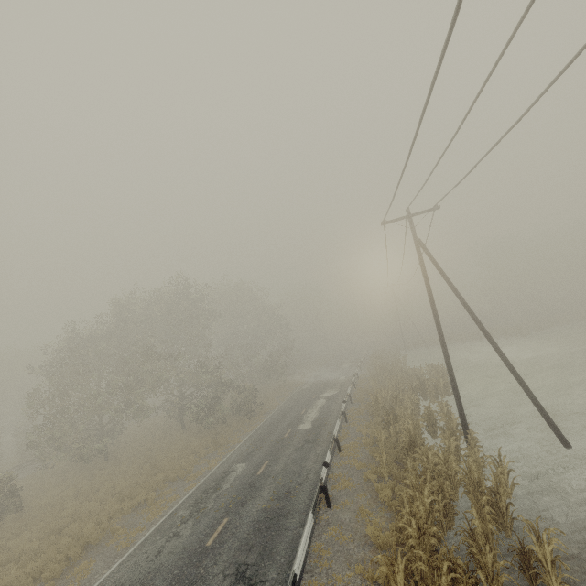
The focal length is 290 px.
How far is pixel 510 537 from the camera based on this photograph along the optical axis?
8.88m

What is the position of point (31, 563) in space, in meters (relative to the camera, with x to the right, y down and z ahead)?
(-10.93, 11.31, 12.25)

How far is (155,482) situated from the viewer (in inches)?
707

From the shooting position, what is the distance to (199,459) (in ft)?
68.1

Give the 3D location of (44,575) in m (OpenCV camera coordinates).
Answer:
(-9.58, 10.89, 11.30)

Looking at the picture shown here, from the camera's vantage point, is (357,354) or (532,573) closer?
(532,573)

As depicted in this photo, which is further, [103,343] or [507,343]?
[507,343]

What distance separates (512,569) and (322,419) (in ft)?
50.8

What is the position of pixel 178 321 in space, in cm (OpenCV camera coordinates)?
(-1131, 284, 2883)

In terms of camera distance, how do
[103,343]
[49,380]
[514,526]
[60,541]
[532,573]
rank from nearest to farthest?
1. [532,573]
2. [514,526]
3. [60,541]
4. [49,380]
5. [103,343]

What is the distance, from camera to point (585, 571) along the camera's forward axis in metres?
7.46

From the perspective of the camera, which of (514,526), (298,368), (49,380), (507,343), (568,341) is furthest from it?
(298,368)

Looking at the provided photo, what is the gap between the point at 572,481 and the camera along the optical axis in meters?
10.9

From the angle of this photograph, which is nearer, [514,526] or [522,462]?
[514,526]

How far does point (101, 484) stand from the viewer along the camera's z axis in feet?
65.3

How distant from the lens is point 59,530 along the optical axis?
49.6 ft

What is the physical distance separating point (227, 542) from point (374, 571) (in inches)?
211

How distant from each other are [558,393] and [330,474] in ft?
55.6
